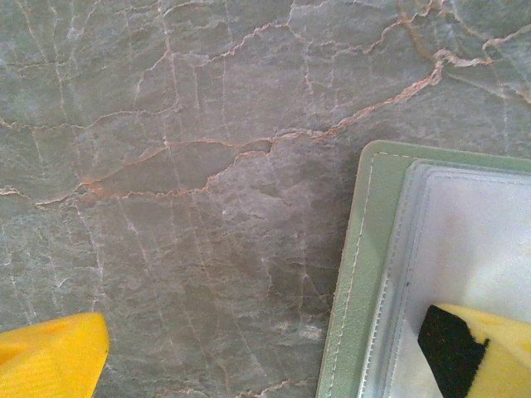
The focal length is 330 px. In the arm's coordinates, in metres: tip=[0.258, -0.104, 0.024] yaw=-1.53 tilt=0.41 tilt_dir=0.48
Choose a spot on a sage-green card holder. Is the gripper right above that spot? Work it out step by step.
Sage-green card holder: at (425, 244)
Going straight down, the gripper lands at: (275, 298)
Gap right in the image: about 0.044 m
Gap up in the image: about 0.022 m
Image right, in the arm's axes = (cos(yaw), sin(yaw)) = (cos(-1.53), sin(-1.53)) = (0.041, -0.999)
Image up, in the arm's axes = (-sin(yaw), cos(yaw)) = (0.999, 0.041)
Move = gap right * image right + gap up * image up = 0.044 * (0.041, -0.999) + 0.022 * (0.999, 0.041) = (0.024, -0.043) m
Target = tip + move = (0.258, -0.104) + (0.024, -0.043) = (0.282, -0.147) m
Length of the move = sqrt(0.024^2 + (-0.043)^2) = 0.049 m
Lined up (within 0.02 m)? 0.049 >= 0.02, so no
